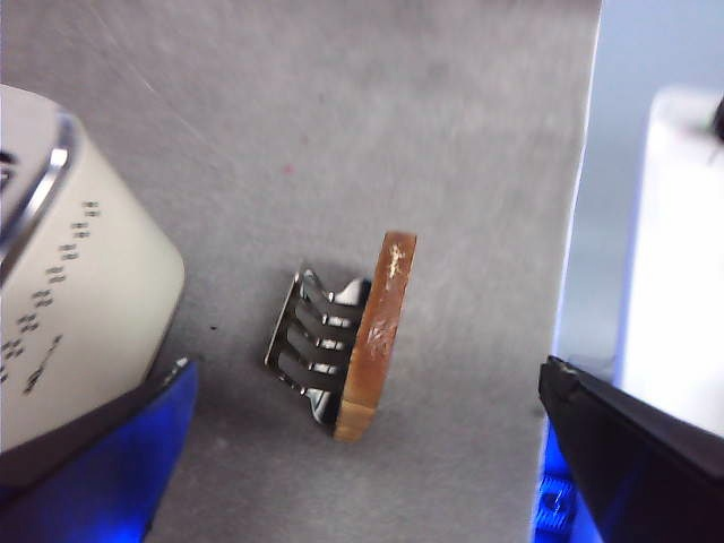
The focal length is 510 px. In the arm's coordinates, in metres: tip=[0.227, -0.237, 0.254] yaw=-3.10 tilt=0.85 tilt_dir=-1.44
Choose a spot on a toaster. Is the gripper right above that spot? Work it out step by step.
Toaster: at (79, 294)
Where the gripper would land: (409, 481)
Error right in the picture: about -0.171 m
Error up in the picture: about 0.085 m
Picture right, in the arm's axes = (cos(yaw), sin(yaw)) = (cos(-3.10), sin(-3.10)) = (-0.999, -0.042)
Picture up, in the arm's axes = (-sin(yaw), cos(yaw)) = (0.042, -0.999)
Move = error right * picture right + error up * picture up = -0.171 * (-0.999, -0.042) + 0.085 * (0.042, -0.999) = (0.174, -0.078) m
New position = tip + move = (0.227, -0.237) + (0.174, -0.078) = (0.401, -0.315) m
Length of the move = sqrt(0.174^2 + (-0.078)^2) = 0.191 m
Lined up (within 0.02 m)? 0.191 >= 0.02, so no
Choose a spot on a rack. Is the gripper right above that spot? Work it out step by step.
Rack: at (308, 345)
Where the gripper would land: (409, 481)
Error right in the picture: about -0.072 m
Error up in the picture: about 0.097 m
Picture right, in the arm's axes = (cos(yaw), sin(yaw)) = (cos(-3.10), sin(-3.10)) = (-0.999, -0.042)
Picture up, in the arm's axes = (-sin(yaw), cos(yaw)) = (0.042, -0.999)
Move = error right * picture right + error up * picture up = -0.072 * (-0.999, -0.042) + 0.097 * (0.042, -0.999) = (0.076, -0.094) m
New position = tip + move = (0.227, -0.237) + (0.076, -0.094) = (0.303, -0.331) m
Length of the move = sqrt(0.076^2 + (-0.094)^2) = 0.121 m
Lined up (within 0.02 m)? 0.121 >= 0.02, so no
